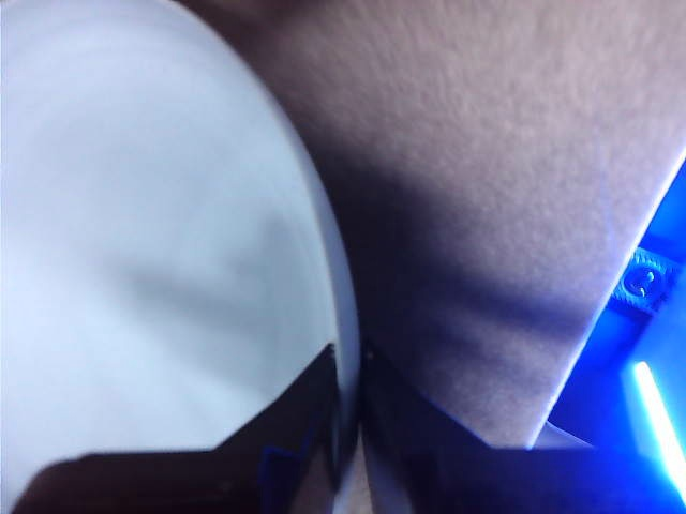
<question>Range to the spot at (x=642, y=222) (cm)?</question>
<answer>It's 13.0 centimetres away.</answer>
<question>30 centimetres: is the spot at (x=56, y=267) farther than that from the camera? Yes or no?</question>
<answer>No.</answer>
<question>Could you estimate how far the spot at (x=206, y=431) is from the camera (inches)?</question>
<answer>About 6.8 inches from the camera.</answer>
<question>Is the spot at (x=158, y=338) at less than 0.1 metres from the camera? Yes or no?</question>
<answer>No.</answer>
